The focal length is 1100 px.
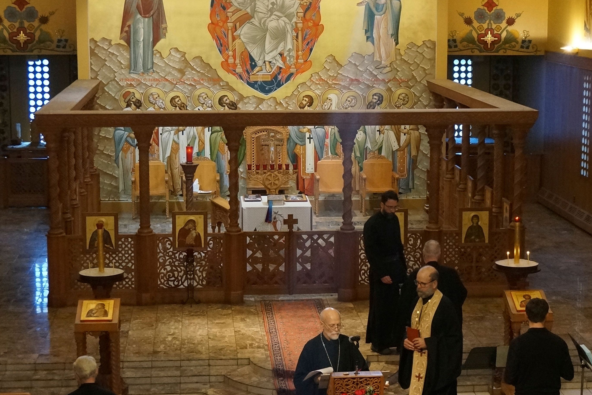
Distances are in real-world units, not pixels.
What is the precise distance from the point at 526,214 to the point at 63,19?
8770 mm

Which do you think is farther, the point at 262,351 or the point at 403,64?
the point at 403,64

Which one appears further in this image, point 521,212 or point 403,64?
point 403,64

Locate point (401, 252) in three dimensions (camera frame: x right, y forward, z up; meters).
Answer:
(1.10, 11.55, -0.57)

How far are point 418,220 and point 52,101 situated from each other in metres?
6.92

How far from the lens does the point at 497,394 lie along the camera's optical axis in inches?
450

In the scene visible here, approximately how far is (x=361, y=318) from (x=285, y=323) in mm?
899

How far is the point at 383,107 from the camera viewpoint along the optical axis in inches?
739

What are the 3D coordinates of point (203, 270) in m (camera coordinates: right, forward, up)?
(-1.12, 13.47, -0.89)

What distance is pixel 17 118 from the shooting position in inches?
814

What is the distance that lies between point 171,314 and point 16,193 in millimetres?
7746

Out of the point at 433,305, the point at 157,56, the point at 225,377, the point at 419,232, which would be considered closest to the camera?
the point at 433,305

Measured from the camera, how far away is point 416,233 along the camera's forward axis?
13.6m

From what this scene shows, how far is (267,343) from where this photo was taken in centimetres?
1212

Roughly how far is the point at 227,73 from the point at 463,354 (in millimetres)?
8314

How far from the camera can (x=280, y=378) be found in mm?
11327

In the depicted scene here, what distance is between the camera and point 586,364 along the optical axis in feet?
28.1

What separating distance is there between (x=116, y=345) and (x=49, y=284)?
8.96 feet

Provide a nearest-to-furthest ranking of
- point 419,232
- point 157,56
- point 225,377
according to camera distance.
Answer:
1. point 225,377
2. point 419,232
3. point 157,56

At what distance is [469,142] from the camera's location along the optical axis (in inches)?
670

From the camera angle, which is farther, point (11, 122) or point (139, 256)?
point (11, 122)

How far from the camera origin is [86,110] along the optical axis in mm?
13485

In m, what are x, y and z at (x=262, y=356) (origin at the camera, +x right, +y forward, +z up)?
(-0.36, 11.75, -1.69)
